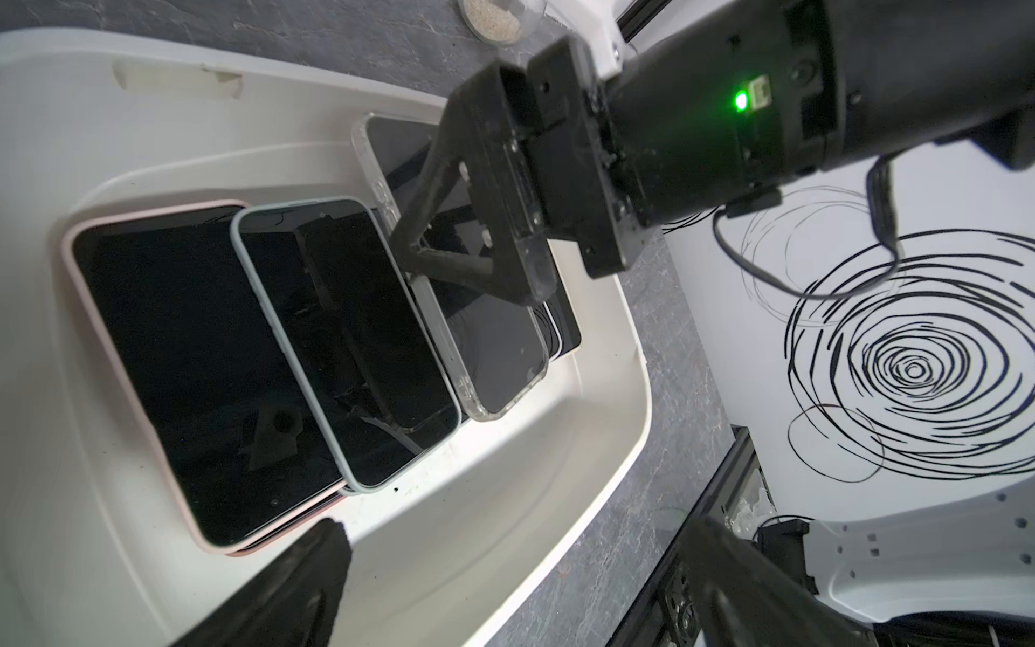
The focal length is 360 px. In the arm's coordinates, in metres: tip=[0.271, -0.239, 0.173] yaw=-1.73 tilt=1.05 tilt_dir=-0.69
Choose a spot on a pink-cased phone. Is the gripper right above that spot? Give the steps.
Pink-cased phone: at (325, 497)
Where the gripper would land: (332, 504)
Gap right in the image: about -0.011 m
Gap up in the image: about 0.004 m
Image right, in the arm's axes = (cos(yaw), sin(yaw)) = (cos(-1.73), sin(-1.73)) = (-0.159, -0.987)
Image up, in the arm's axes = (-sin(yaw), cos(yaw)) = (0.987, -0.159)
Move = gap right * image right + gap up * image up = -0.011 * (-0.159, -0.987) + 0.004 * (0.987, -0.159) = (0.006, 0.010) m
Target = tip + move = (0.271, -0.239) + (0.006, 0.010) = (0.277, -0.229) m
Length of the move = sqrt(0.006^2 + 0.010^2) = 0.012 m
Lined up (within 0.02 m)? 0.012 < 0.02, so yes
